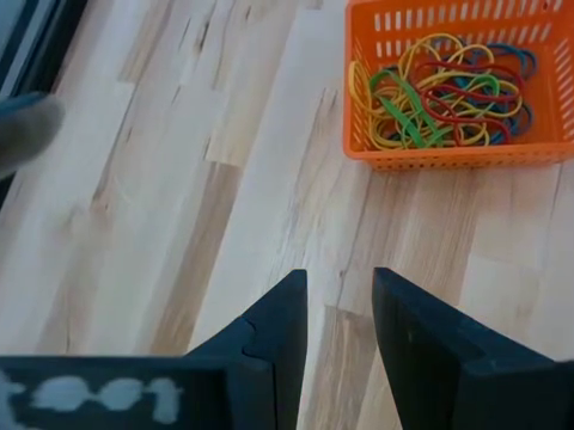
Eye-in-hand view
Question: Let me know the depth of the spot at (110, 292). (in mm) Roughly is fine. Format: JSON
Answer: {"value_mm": 319}

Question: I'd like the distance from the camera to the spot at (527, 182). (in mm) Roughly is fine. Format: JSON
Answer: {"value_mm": 252}

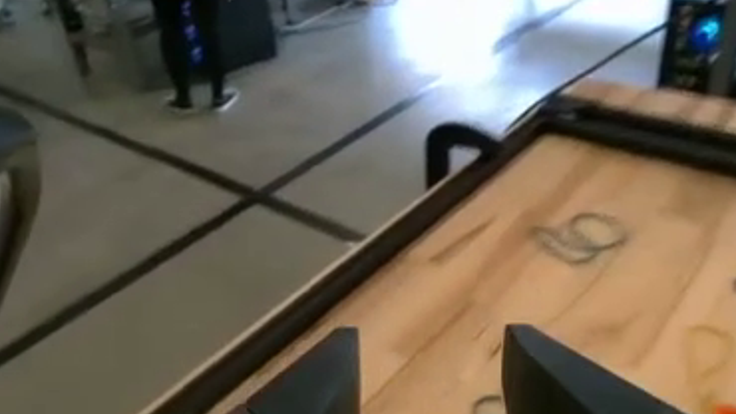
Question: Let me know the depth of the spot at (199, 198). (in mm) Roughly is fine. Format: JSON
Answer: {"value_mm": 2571}

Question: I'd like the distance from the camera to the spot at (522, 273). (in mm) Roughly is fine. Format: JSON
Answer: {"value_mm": 598}

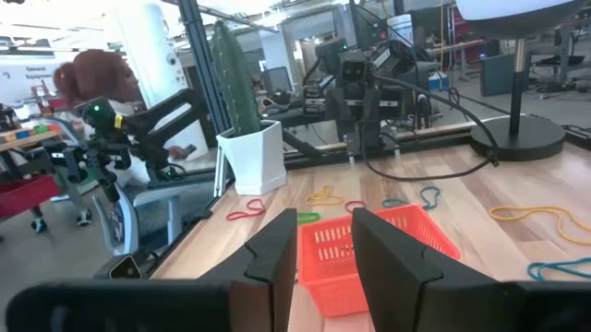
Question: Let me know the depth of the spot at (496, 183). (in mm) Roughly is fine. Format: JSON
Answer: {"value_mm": 489}

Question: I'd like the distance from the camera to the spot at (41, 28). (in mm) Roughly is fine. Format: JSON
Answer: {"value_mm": 4116}

